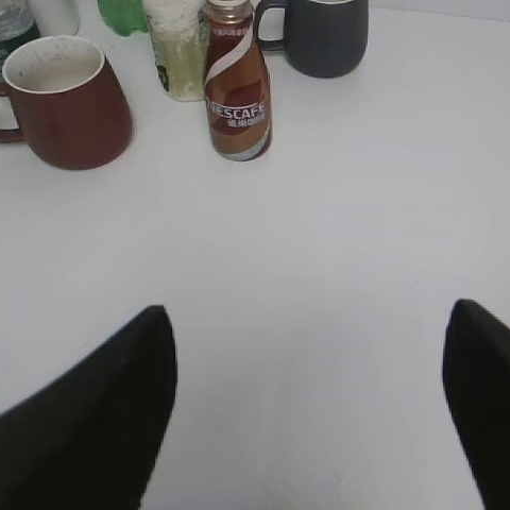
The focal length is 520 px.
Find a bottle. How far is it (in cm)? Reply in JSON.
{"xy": [237, 77], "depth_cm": 40.6}
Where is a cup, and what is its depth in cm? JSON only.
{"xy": [81, 128], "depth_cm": 42.0}
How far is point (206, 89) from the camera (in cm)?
42.3
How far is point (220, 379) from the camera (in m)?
0.354
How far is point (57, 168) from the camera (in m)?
0.460
